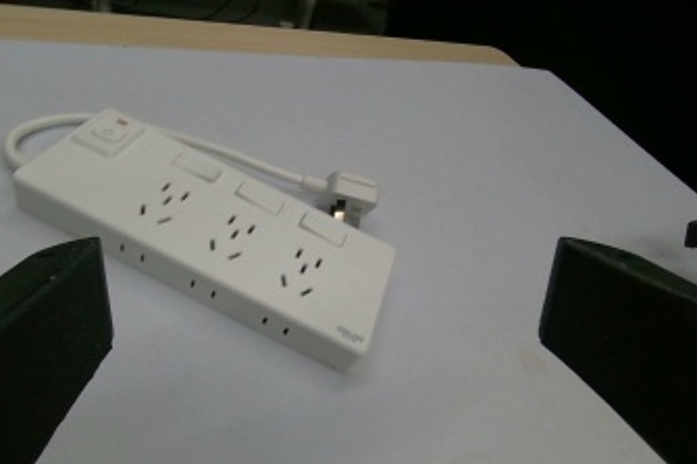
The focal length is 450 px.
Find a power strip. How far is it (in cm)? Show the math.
Position in the image: (209, 236)
Edges: (46, 149), (378, 314)
Size in pixels = sqrt((378 - 46)^2 + (314 - 149)^2) = 371 px
Actual size: about 21.1 cm
Distance = focal length * actual size / size in pixels = 450 * 21.1 / 371 = 25.6 cm
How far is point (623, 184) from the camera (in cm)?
50.2
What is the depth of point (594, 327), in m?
0.081
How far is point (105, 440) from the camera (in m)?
0.196
